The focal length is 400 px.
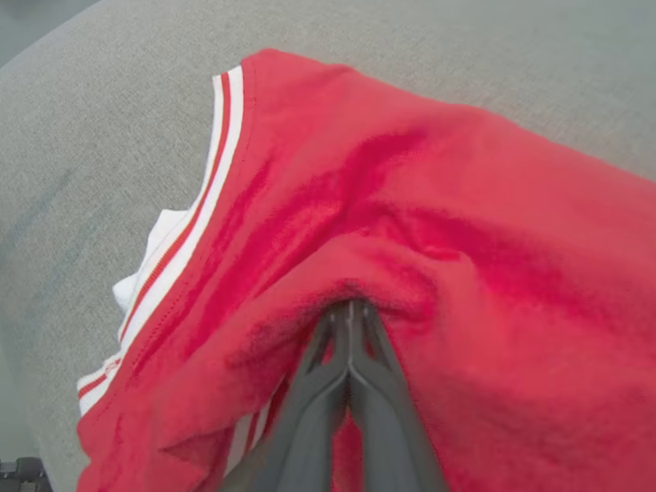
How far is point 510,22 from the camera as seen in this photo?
217mm

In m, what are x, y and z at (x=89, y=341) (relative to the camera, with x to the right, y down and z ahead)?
(-0.107, 0.043, 0.178)

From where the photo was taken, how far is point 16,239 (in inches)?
8.91

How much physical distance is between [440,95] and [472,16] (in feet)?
0.266

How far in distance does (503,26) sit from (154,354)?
0.787 feet

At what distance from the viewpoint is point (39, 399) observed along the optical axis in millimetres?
181

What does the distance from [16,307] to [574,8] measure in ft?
1.150

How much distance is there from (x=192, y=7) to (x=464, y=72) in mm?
234

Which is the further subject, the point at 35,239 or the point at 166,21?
the point at 166,21

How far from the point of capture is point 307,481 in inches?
2.19

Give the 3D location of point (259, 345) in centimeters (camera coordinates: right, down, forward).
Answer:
(-1.7, 2.4, 9.8)

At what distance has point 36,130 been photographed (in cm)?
26.7

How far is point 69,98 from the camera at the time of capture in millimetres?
274

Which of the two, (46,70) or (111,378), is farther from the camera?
(46,70)

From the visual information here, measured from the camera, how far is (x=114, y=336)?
172mm

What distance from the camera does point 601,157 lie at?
0.152 m

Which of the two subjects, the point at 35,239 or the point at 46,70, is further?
the point at 46,70
